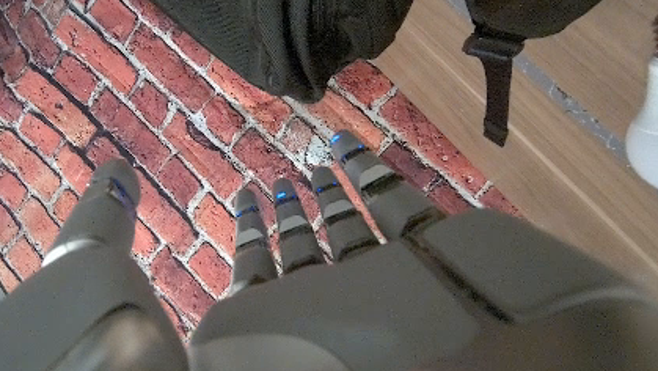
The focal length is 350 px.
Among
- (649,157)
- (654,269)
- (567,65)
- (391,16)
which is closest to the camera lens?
(391,16)

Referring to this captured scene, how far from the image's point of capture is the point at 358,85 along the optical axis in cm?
61.4

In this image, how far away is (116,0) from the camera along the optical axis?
592mm

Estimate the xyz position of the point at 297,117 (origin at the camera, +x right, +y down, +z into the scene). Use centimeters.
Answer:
(-5.9, -11.0, 61.4)

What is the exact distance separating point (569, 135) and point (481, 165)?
0.212 m

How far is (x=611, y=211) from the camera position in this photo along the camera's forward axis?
0.411 m

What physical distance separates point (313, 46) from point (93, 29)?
24.12 inches

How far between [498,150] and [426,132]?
132mm

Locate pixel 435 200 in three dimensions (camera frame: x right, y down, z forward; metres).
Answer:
(0.161, 0.021, 0.608)

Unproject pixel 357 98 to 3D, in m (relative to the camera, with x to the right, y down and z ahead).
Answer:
(0.042, -0.136, 0.612)

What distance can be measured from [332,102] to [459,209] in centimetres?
25.5

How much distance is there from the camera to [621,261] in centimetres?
47.6

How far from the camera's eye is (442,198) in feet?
1.994

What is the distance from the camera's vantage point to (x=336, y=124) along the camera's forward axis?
2.003 ft

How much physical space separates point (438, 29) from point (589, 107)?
0.148 meters

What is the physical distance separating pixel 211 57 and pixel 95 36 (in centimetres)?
23.7

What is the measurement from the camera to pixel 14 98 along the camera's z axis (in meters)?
0.596

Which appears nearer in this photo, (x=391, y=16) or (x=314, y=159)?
(x=391, y=16)

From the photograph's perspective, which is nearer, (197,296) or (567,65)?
(567,65)

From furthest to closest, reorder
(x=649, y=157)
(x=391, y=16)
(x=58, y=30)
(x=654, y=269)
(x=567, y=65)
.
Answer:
1. (x=58, y=30)
2. (x=654, y=269)
3. (x=567, y=65)
4. (x=649, y=157)
5. (x=391, y=16)

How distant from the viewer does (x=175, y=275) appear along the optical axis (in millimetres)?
612

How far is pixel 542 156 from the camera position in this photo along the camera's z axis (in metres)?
0.434

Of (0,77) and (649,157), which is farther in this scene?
(0,77)
